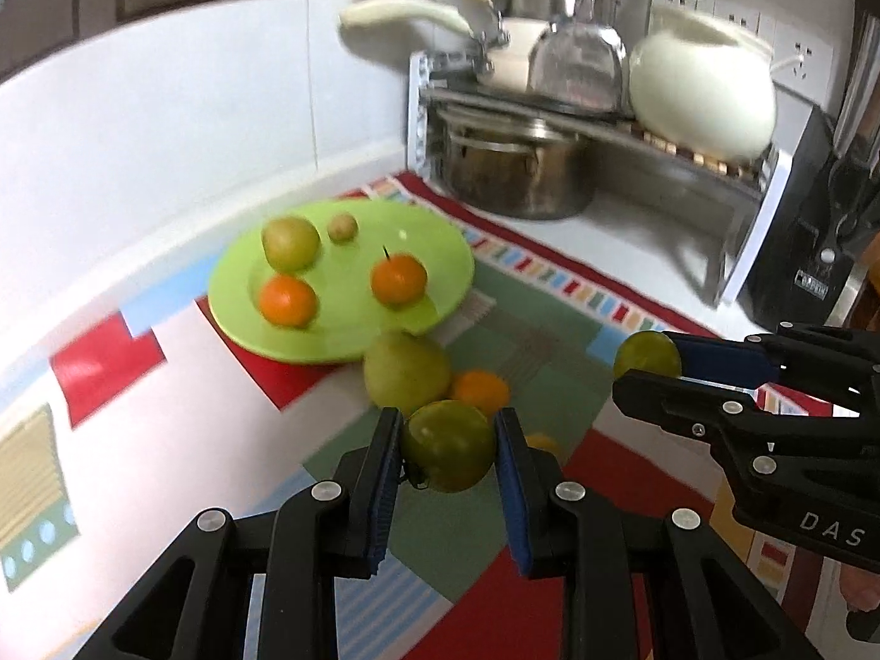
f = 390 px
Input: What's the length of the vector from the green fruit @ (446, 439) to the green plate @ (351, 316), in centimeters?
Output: It comes to 19.0 cm.
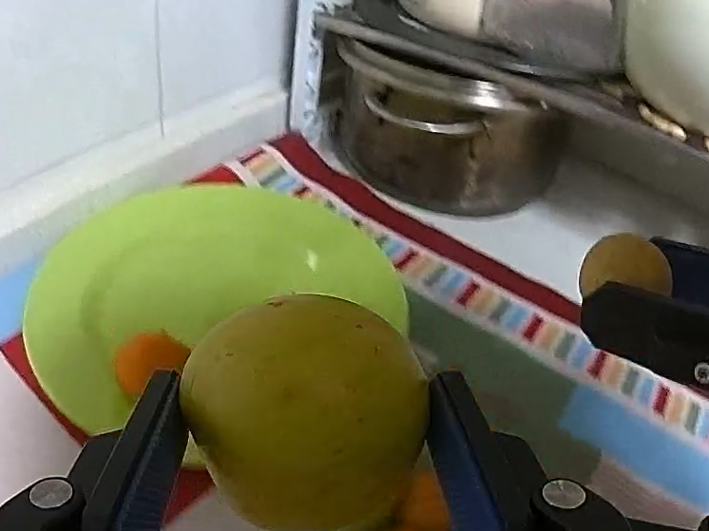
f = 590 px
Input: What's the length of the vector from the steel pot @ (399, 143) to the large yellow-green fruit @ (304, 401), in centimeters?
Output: It comes to 35.2 cm.
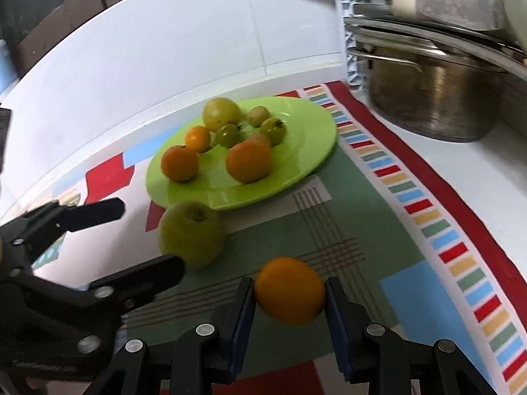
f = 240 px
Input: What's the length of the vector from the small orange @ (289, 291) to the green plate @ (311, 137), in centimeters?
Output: It comes to 18.0 cm.
